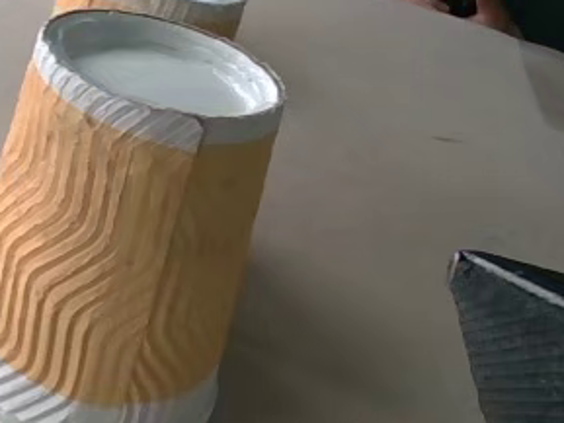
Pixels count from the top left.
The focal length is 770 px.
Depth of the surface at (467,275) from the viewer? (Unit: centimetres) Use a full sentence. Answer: The distance from the camera to the surface at (467,275) comes out to 10 cm.
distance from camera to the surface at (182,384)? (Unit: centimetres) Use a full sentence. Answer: Along the camera's viewing axis, the surface at (182,384) is 17 cm out.
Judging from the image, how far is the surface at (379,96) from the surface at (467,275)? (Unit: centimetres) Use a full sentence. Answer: The estimated distance from the surface at (467,275) to the surface at (379,96) is 35 cm.
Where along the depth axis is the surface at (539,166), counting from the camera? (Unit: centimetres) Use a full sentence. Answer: The estimated depth of the surface at (539,166) from the camera is 43 cm.
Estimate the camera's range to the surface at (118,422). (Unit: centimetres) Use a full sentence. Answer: The depth at the surface at (118,422) is 17 cm.
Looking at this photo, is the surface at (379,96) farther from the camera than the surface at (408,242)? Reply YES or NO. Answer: YES
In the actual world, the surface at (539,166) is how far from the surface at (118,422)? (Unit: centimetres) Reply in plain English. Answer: Straight-line distance, the surface at (539,166) to the surface at (118,422): 32 cm.
